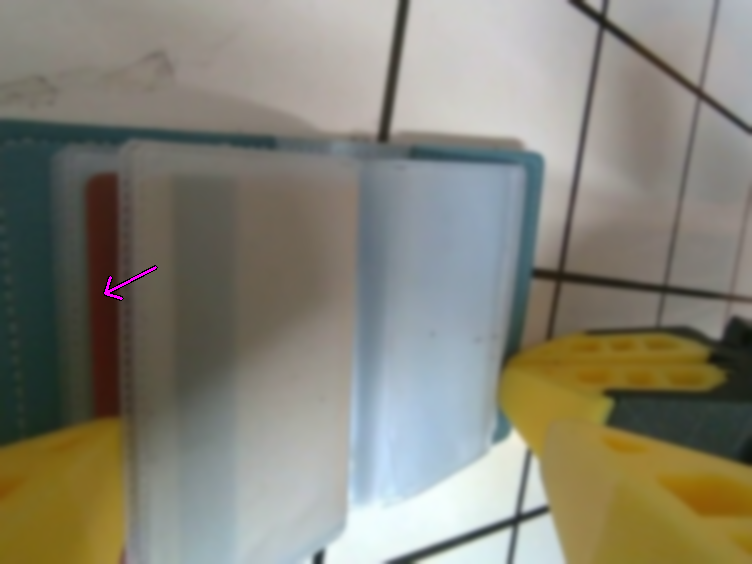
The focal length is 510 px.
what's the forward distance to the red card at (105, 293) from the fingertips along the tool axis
Approximately 1.1 centimeters

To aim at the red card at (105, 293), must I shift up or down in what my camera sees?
Up

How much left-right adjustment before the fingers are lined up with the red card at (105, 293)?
4.3 centimeters to the left

